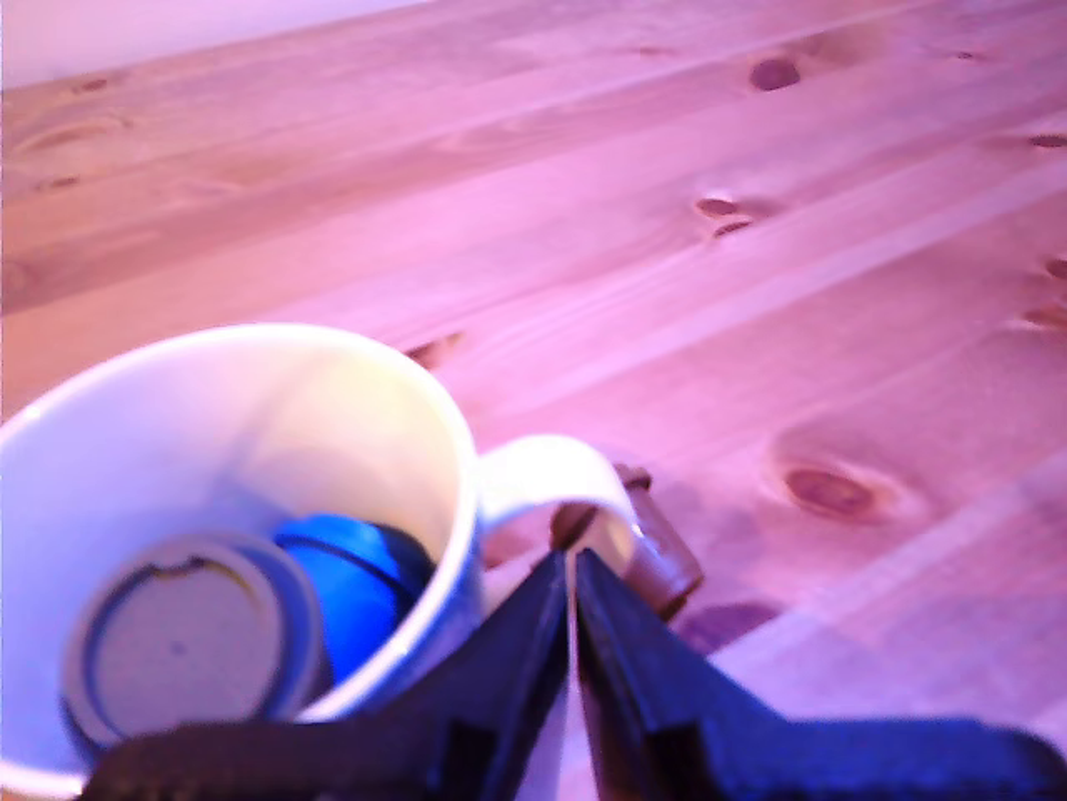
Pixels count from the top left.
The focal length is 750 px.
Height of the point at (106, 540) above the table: 5.3 cm
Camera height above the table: 16.9 cm
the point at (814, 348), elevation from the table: 0.0 cm
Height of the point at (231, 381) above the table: 7.2 cm
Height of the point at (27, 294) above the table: 0.0 cm
